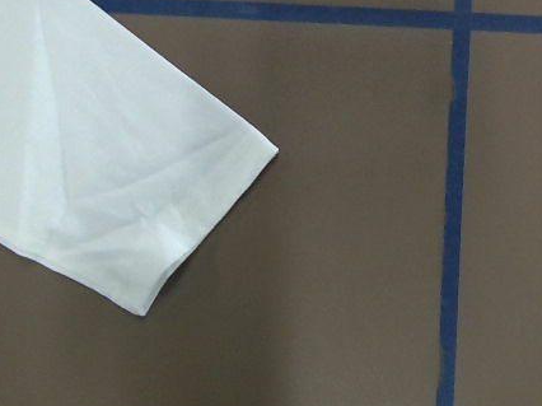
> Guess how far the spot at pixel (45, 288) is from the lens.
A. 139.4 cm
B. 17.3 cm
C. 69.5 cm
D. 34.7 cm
D
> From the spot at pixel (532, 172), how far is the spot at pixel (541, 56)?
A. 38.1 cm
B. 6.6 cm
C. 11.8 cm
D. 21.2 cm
B
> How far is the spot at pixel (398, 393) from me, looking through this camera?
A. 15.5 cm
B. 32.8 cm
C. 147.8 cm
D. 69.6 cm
B
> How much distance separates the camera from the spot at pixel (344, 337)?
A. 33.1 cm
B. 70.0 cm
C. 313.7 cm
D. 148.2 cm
A
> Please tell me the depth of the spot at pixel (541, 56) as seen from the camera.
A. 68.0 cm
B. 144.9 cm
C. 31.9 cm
C
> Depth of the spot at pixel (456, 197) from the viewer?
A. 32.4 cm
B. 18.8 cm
A
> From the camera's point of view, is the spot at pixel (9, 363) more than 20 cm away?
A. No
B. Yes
B
